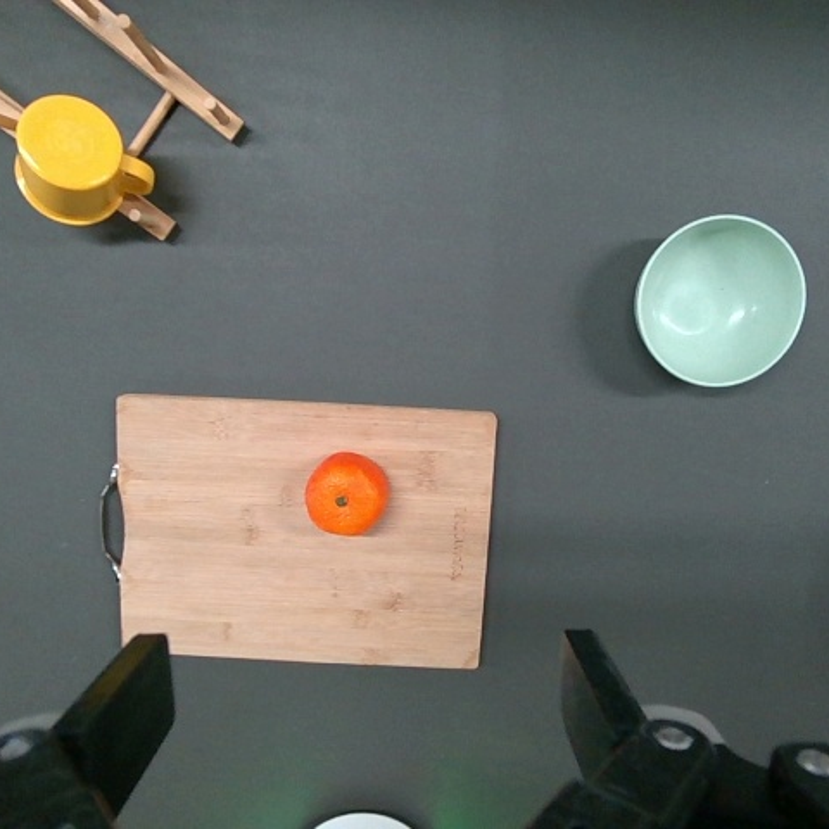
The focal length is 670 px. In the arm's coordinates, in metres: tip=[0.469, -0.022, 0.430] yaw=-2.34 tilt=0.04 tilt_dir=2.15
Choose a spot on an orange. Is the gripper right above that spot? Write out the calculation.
Orange: pixel (346, 487)
Going straight down, the gripper lands at: (403, 433)
Offset right in the picture ≈ -0.046 m
Offset up in the picture ≈ -0.035 m
Picture right, in the arm's axes = (cos(yaw), sin(yaw)) = (cos(-2.34), sin(-2.34)) = (-0.696, -0.718)
Picture up, in the arm's axes = (-sin(yaw), cos(yaw)) = (0.718, -0.696)
Move = offset right × picture right + offset up × picture up = -0.046 × (-0.696, -0.718) + (-0.035) × (0.718, -0.696) = (0.007, 0.057) m
Goal = tip + move = (0.469, -0.022) + (0.007, 0.057) = (0.476, 0.035) m
Length of the move = √(0.007² + 0.057²) = 0.057 m
Lined up (within 0.02 m)? 0.057 ≥ 0.02, so no
